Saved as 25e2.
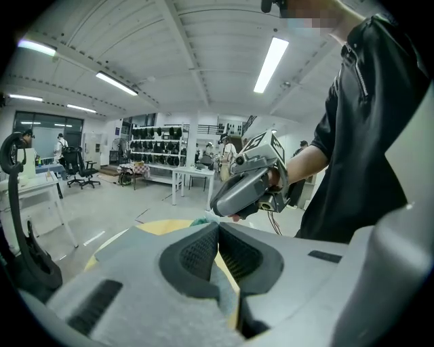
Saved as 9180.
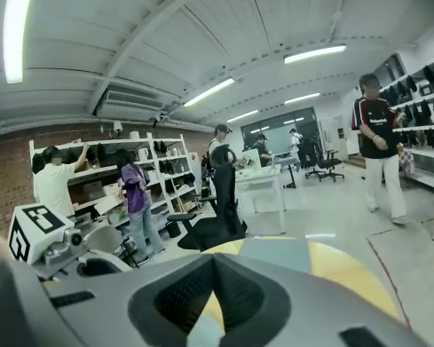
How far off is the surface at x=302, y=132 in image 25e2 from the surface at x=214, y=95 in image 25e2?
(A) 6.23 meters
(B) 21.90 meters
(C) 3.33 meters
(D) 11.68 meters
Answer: C
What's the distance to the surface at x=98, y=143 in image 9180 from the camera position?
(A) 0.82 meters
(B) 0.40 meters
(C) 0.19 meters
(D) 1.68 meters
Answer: D
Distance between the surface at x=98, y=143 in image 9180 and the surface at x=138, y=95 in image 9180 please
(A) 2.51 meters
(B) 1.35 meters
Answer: B
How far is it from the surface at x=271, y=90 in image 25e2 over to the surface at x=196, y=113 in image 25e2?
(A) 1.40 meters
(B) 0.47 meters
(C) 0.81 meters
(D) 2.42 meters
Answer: D
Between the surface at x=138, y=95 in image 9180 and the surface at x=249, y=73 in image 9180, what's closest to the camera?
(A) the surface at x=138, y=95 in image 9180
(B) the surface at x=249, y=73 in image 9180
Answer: A
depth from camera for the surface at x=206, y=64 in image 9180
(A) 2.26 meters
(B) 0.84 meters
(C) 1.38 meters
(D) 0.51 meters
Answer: A
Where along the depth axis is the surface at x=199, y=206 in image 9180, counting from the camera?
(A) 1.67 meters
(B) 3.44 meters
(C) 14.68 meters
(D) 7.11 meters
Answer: B
